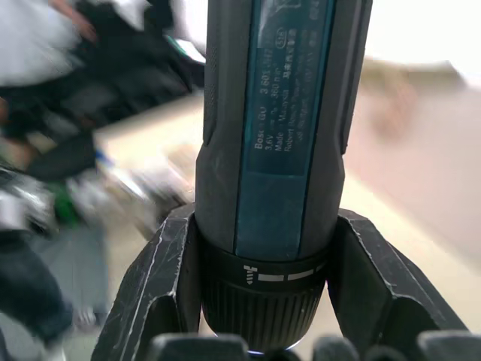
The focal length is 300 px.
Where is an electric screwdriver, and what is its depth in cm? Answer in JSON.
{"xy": [284, 58], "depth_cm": 5.6}
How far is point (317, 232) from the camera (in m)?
0.070
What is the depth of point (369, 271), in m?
0.062
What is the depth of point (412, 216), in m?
0.399
